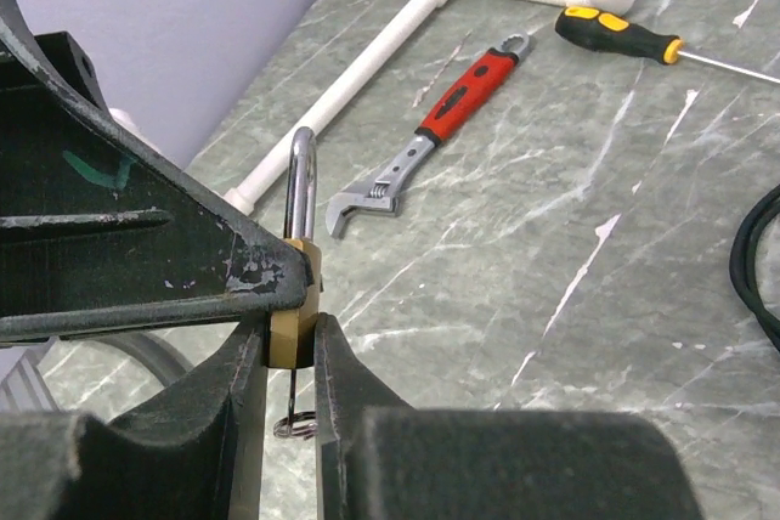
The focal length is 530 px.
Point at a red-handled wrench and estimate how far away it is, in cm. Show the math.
Location: (369, 196)
Edges: (333, 236), (531, 48)
Span in the image = sqrt((531 - 333)^2 + (236 - 48)^2) = 273 px
Actual span ≈ 24.9 cm
Distance = focal length * actual span / span in the image = 530 * 24.9 / 273 = 48.3 cm
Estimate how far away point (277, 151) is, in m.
0.562
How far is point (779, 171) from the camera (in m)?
0.324
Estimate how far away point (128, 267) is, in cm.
12.0
